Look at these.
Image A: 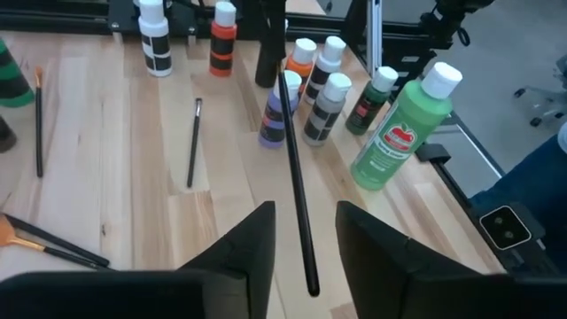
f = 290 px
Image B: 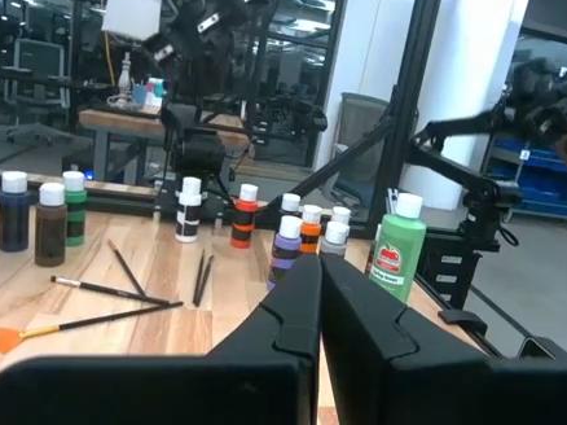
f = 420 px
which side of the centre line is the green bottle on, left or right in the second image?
right
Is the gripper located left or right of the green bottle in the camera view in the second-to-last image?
left
